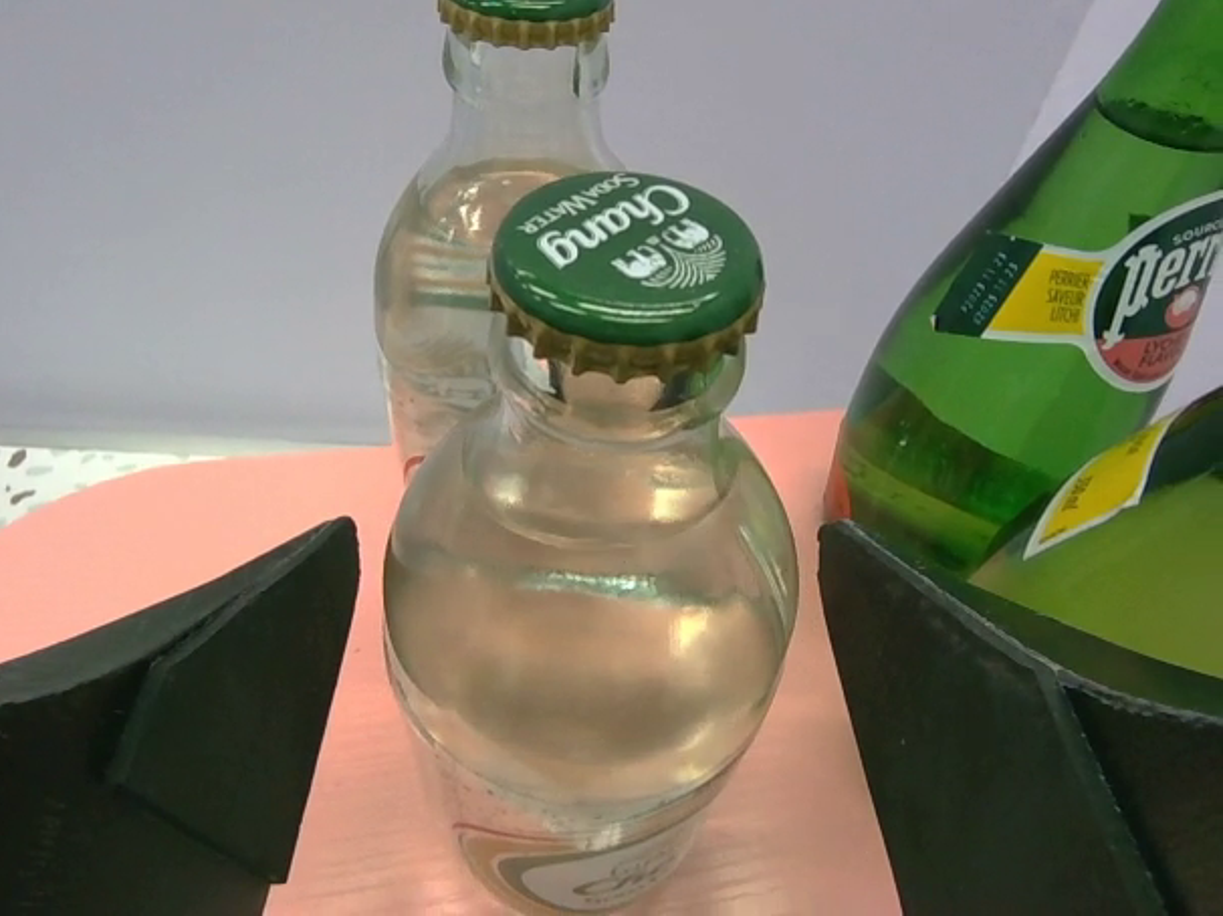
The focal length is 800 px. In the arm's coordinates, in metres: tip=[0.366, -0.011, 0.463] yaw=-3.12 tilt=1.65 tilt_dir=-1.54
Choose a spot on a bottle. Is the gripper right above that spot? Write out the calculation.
Bottle: at (1032, 350)
Spot straight below the gripper: (569, 734)
Error right in the image ≈ 0.096 m
Error up in the image ≈ 0.043 m
Image right, in the arm's axes = (cos(yaw), sin(yaw)) = (cos(-3.12), sin(-3.12)) = (-1.000, -0.022)
Image up, in the arm's axes = (-sin(yaw), cos(yaw)) = (0.022, -1.000)
Move = error right · image right + error up · image up = 0.096 · (-1.000, -0.022) + 0.043 · (0.022, -1.000) = (-0.095, -0.045) m
Goal = tip + move = (0.366, -0.011) + (-0.095, -0.045) = (0.271, -0.056) m
Distance to move = √((-0.095)² + (-0.045)²) = 0.105 m
Lined up (within 0.02 m)? 0.105 ≥ 0.02, so no
